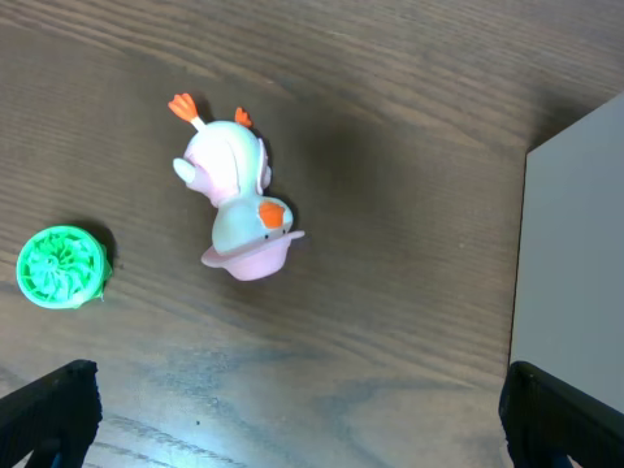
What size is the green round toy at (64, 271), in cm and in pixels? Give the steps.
True size: about 5.1 cm
Edge pixels: (64, 226), (64, 308)
Apparent size = 308 - 226 = 82 px
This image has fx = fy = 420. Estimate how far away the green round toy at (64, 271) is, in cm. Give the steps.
Distance from the camera = focal length * true size / apparent size = 420 * 5.1 / 82 = 26.1 cm
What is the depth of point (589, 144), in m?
0.267
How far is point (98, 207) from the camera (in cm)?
29.6
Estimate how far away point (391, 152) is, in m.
0.328
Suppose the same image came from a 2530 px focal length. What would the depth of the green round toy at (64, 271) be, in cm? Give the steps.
Distance from the camera = focal length * true size / apparent size = 2530 * 5.1 / 82 = 157.4 cm
